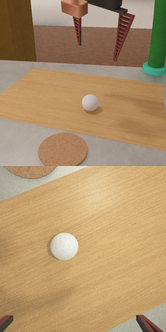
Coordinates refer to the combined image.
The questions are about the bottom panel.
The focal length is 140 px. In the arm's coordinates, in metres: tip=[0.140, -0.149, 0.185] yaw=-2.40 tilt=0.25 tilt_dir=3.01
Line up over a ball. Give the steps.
Ball: at (64, 246)
Spot straight below the gripper: (68, 259)
Error right in the picture ≈ -0.007 m
Error up in the picture ≈ 0.034 m
Picture right, in the arm's axes = (cos(yaw), sin(yaw)) = (cos(-2.40), sin(-2.40)) = (-0.737, -0.675)
Picture up, in the arm's axes = (-sin(yaw), cos(yaw)) = (0.675, -0.737)
Move = error right × picture right + error up × picture up = -0.007 × (-0.737, -0.675) + 0.034 × (0.675, -0.737) = (0.028, -0.020) m
Goal = tip + move = (0.140, -0.149) + (0.028, -0.020) = (0.168, -0.169) m
Distance to move = √(0.028² + (-0.020)²) = 0.034 m
Lined up before moving (within 0.02 m)? 0.034 ≥ 0.02, so no
